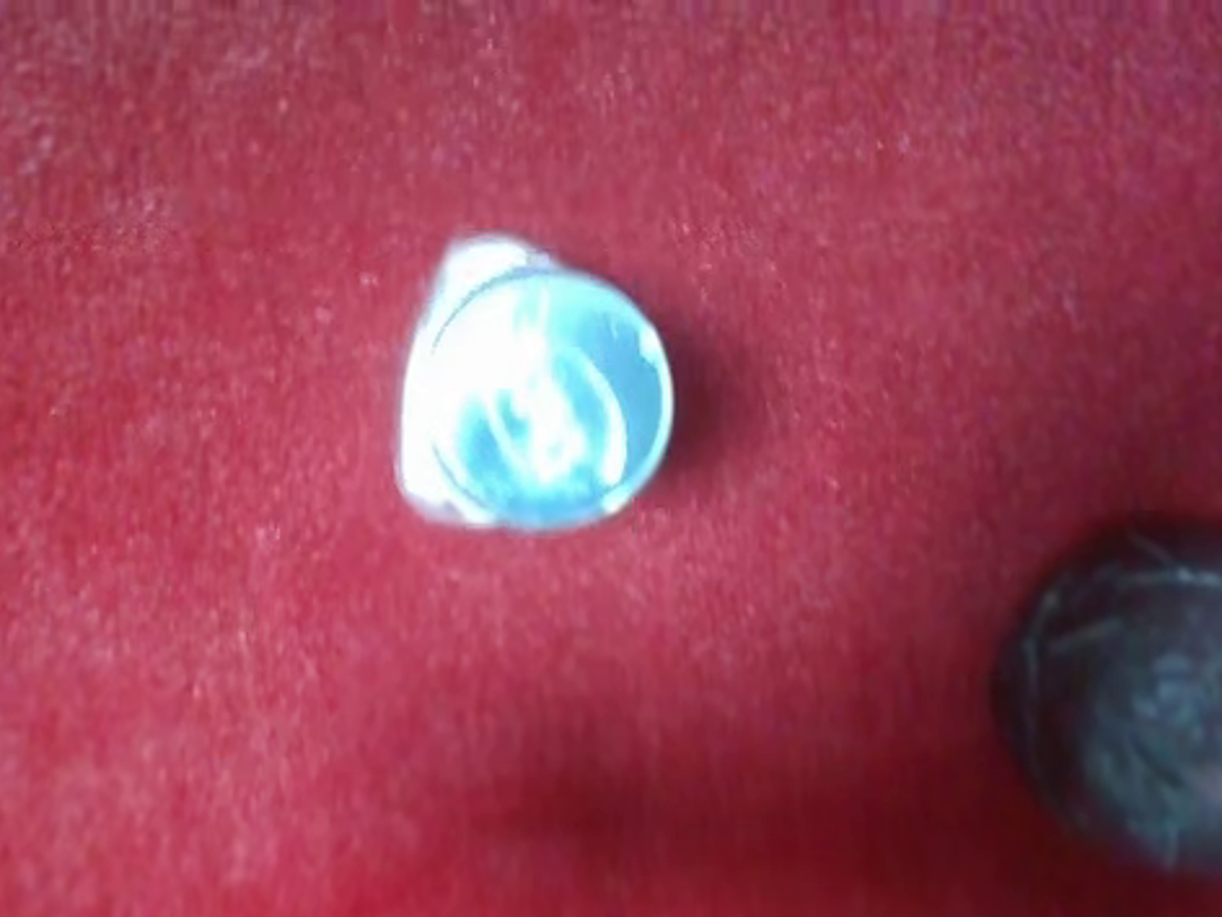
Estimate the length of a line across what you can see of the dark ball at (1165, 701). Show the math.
Real span ≈ 5.5 cm
Edges: (1165, 527), (1165, 866)
Span in pixels = 866 - 527 = 339 px
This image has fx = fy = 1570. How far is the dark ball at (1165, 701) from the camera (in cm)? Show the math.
Depth = focal length · real span / span in pixels = 1570 · 5.5 / 339 = 25.5 cm
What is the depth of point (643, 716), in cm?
28.8
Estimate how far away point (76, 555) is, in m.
0.272
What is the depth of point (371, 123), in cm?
26.4
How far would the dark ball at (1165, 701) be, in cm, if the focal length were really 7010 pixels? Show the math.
Depth = focal length · real span / span in pixels = 7010 · 5.5 / 339 = 113.7 cm
